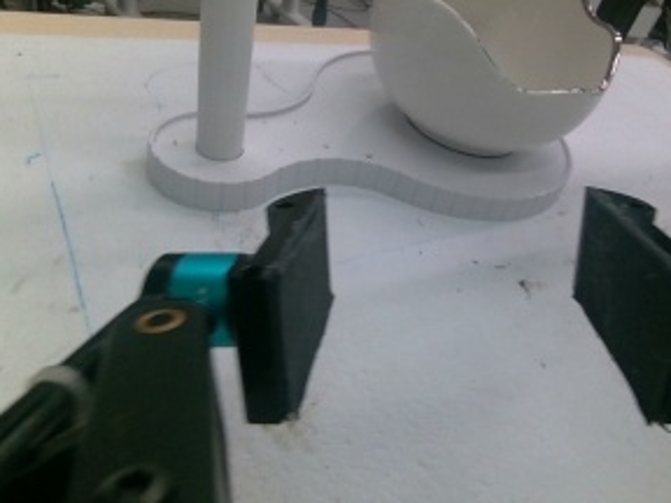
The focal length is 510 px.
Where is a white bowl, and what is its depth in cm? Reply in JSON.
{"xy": [455, 78], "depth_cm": 23.6}
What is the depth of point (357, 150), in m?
0.260
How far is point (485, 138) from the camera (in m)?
0.261
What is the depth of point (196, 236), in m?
0.201
